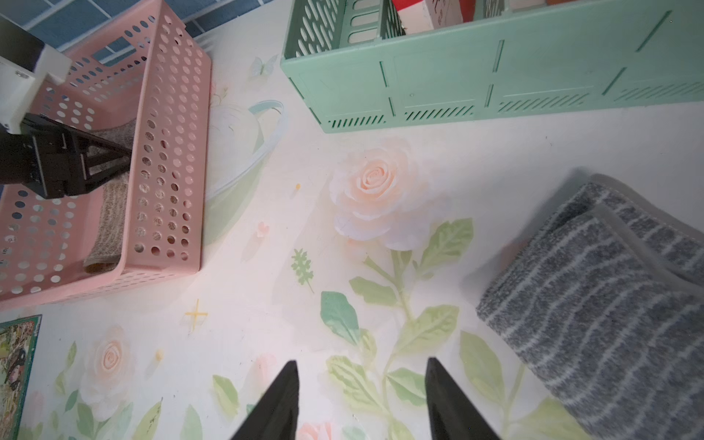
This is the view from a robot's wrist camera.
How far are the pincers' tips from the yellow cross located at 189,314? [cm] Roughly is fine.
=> 27
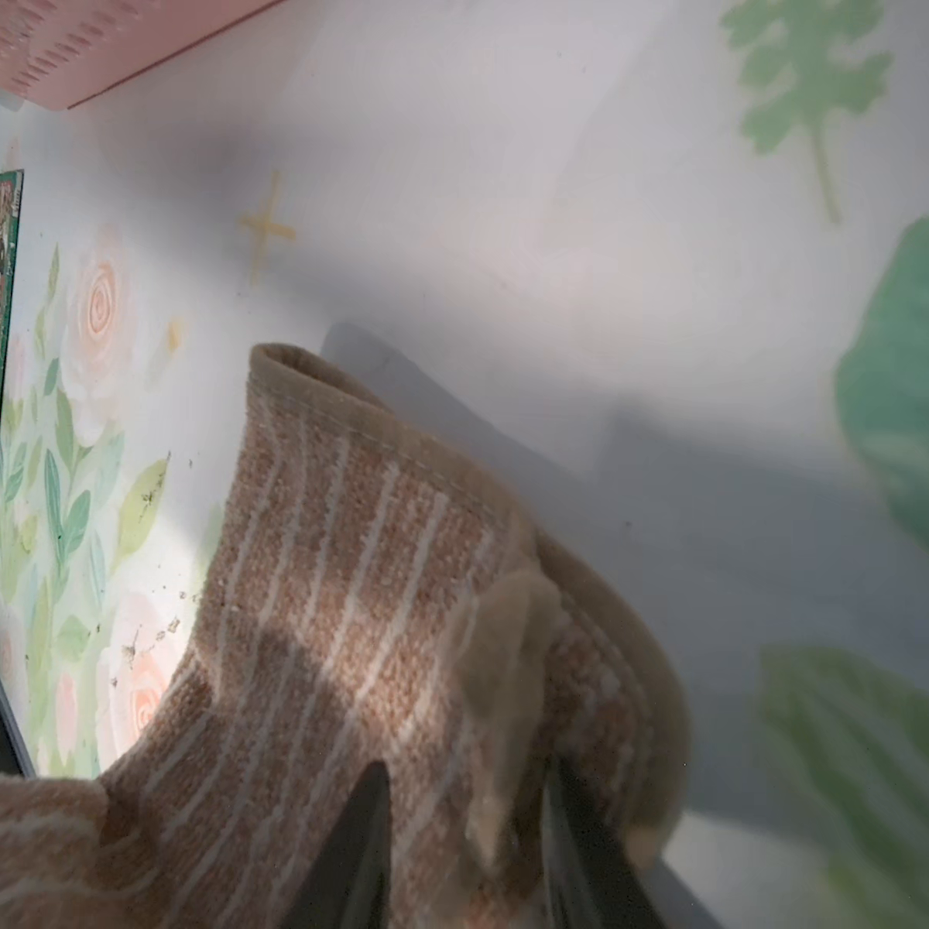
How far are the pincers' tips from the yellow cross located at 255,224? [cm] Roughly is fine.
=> 16
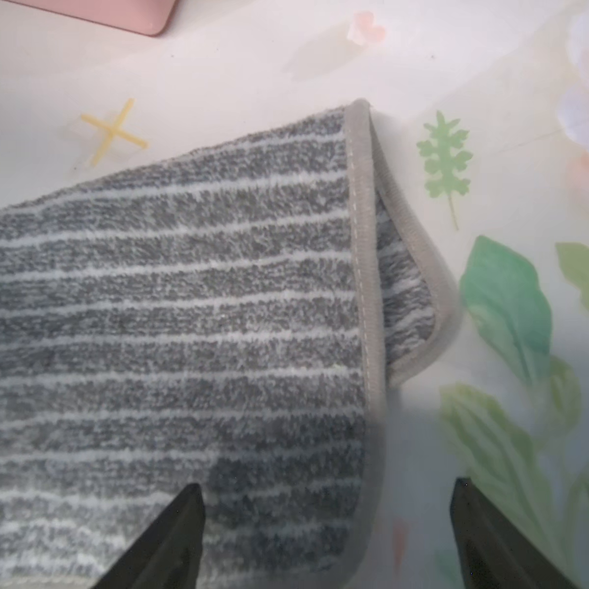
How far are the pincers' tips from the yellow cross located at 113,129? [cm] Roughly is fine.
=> 16
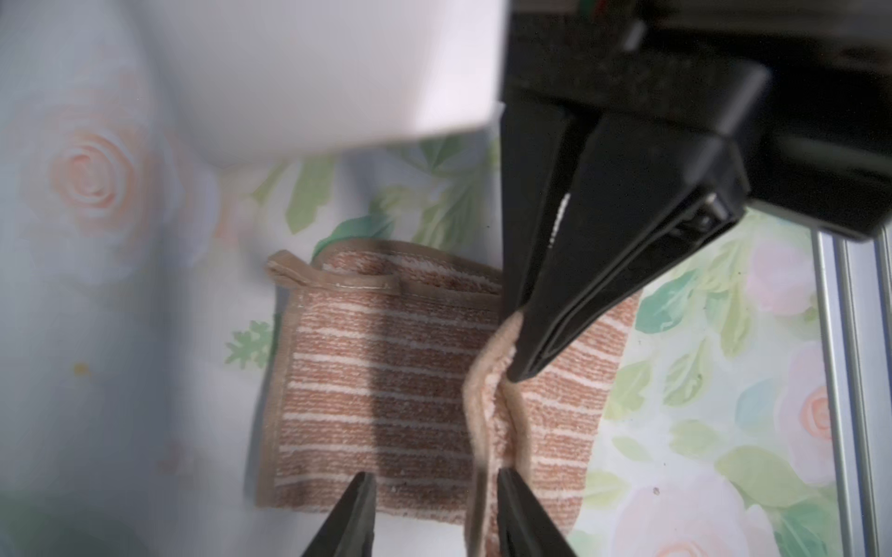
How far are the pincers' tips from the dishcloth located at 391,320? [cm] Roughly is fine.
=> 7
